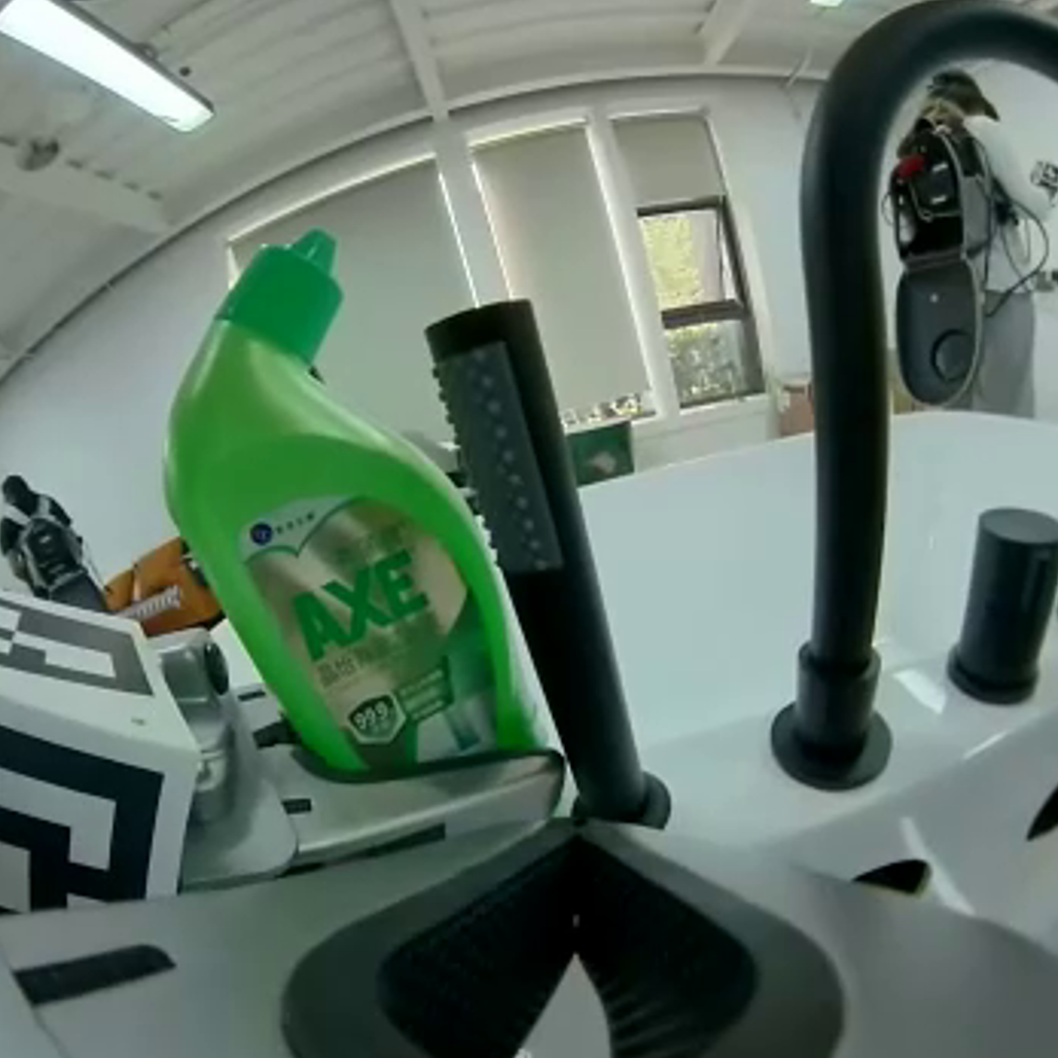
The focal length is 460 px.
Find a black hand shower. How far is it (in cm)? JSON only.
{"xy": [529, 547], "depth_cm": 11.8}
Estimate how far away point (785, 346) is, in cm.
273.7
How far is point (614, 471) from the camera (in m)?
2.52
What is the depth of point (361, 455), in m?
0.11
